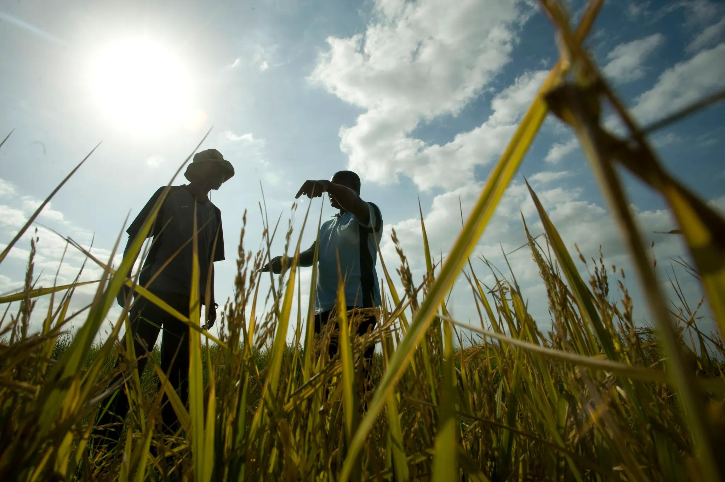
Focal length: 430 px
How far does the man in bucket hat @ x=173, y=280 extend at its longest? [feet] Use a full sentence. The physical length of the man in bucket hat @ x=173, y=280 comes to roughly 5.3 feet.
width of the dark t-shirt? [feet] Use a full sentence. The real-world width of the dark t-shirt is close to 1.8 feet.
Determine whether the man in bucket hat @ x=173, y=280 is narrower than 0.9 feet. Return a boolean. false
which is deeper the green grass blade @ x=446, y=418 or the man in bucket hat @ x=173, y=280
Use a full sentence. Measured from the camera, the farther of the green grass blade @ x=446, y=418 and the man in bucket hat @ x=173, y=280 is the man in bucket hat.
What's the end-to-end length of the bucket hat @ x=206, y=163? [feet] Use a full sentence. The longest side of the bucket hat @ x=206, y=163 is approximately 0.9 feet.
